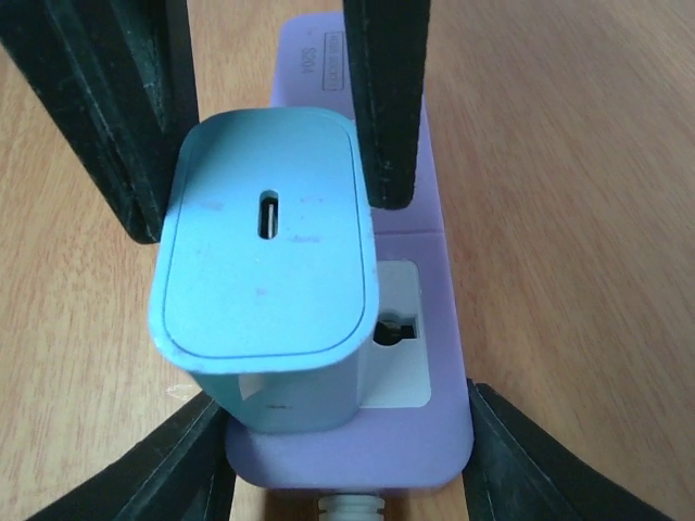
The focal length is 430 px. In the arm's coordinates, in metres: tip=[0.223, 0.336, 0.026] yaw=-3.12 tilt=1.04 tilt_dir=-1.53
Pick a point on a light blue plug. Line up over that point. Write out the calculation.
Light blue plug: at (264, 299)
Where the gripper would land: (347, 408)
Gap right in the image ≈ -0.008 m
Gap up in the image ≈ -0.001 m
Image right, in the arm's axes = (cos(yaw), sin(yaw)) = (cos(-3.12), sin(-3.12)) = (-1.000, -0.022)
Image up, in the arm's axes = (-sin(yaw), cos(yaw)) = (0.022, -1.000)
Move = gap right × image right + gap up × image up = -0.008 × (-1.000, -0.022) + (-0.001) × (0.022, -1.000) = (0.008, 0.001) m
Goal = tip + move = (0.223, 0.336) + (0.008, 0.001) = (0.231, 0.337) m
Distance to move = √(0.008² + 0.001²) = 0.008 m
Already lined up (within 0.02 m)? 0.008 < 0.02, so yes
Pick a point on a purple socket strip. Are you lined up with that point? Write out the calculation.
Purple socket strip: at (416, 447)
Where the gripper would land: (347, 408)
Gap right in the image ≈ 0.013 m
Gap up in the image ≈ -0.010 m
Image right, in the arm's axes = (cos(yaw), sin(yaw)) = (cos(-3.12), sin(-3.12)) = (-1.000, -0.022)
Image up, in the arm's axes = (-sin(yaw), cos(yaw)) = (0.022, -1.000)
Move = gap right × image right + gap up × image up = 0.013 × (-1.000, -0.022) + (-0.010) × (0.022, -1.000) = (-0.013, 0.010) m
Goal = tip + move = (0.223, 0.336) + (-0.013, 0.010) = (0.210, 0.346) m
Distance to move = √((-0.013)² + 0.010²) = 0.016 m
Lined up (within 0.02 m)? 0.016 < 0.02, so yes
